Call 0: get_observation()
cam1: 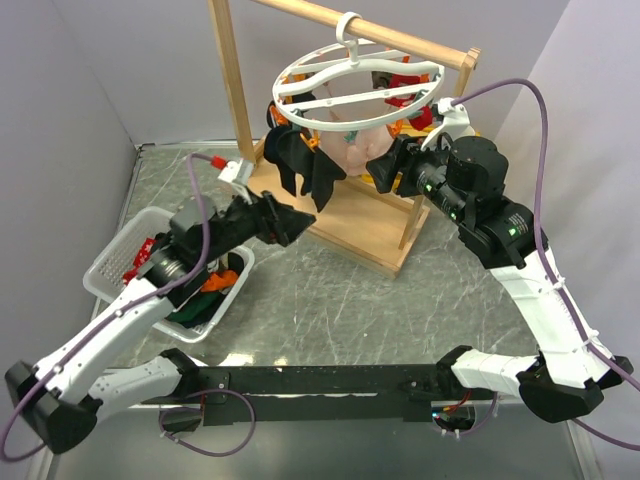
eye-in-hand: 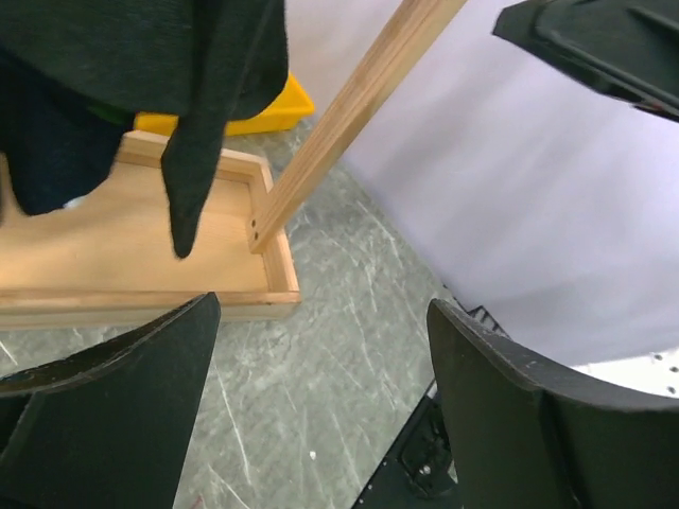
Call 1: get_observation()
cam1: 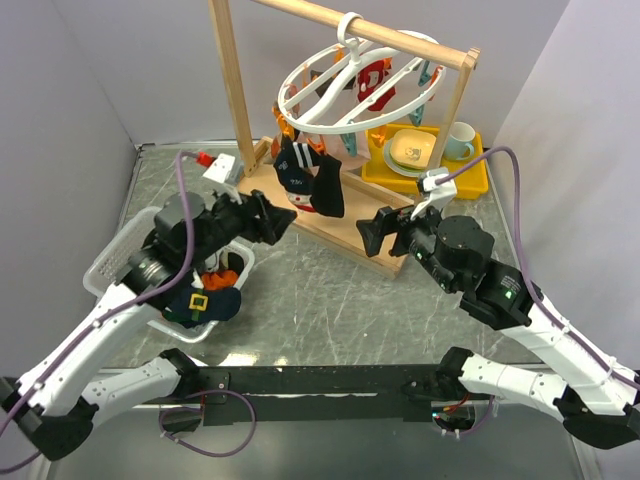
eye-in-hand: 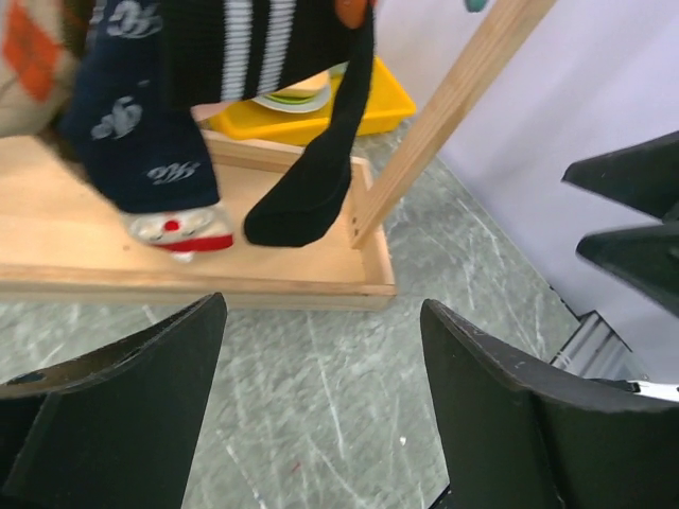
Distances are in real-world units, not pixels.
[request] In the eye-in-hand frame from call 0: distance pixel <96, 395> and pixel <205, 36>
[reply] 0.112 metres
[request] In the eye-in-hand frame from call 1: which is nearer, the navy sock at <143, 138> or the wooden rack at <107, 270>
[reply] The navy sock
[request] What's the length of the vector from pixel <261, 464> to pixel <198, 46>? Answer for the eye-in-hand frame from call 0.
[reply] 0.426 metres
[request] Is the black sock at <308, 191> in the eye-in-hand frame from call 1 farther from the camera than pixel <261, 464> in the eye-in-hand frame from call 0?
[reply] No
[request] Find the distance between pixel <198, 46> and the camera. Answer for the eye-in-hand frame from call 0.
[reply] 0.134 metres
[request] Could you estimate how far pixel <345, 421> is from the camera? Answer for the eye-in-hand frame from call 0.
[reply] 0.526 metres
